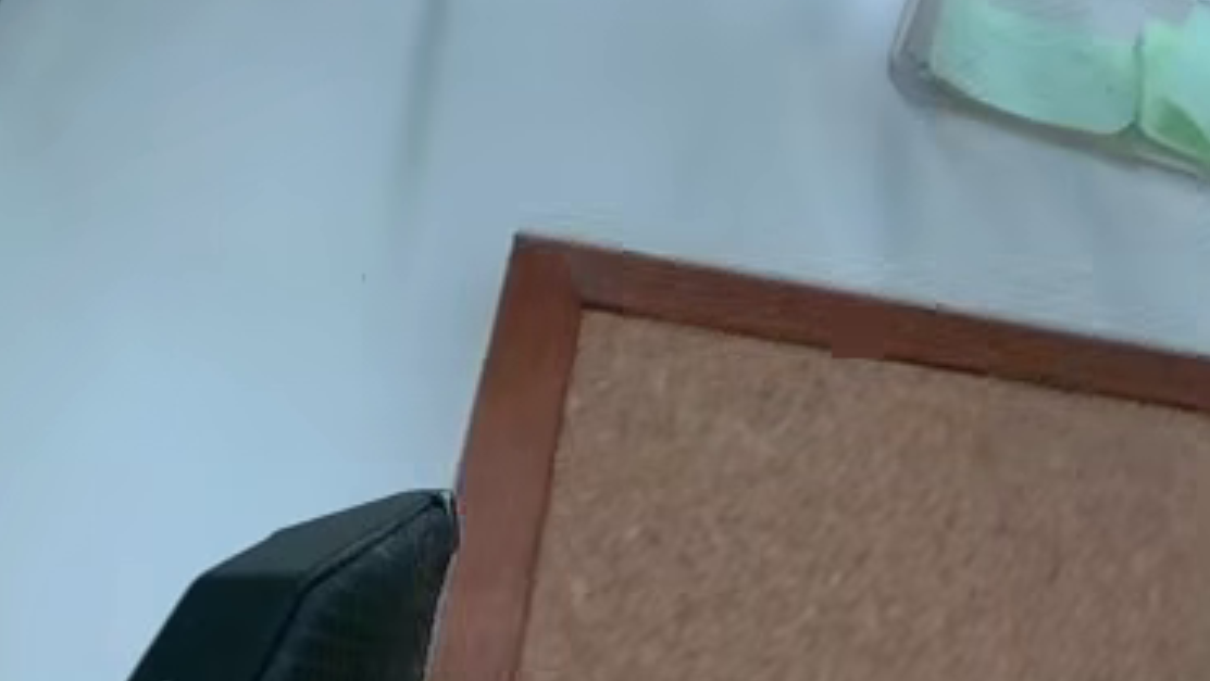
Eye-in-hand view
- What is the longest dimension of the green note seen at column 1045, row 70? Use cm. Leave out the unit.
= 6.7
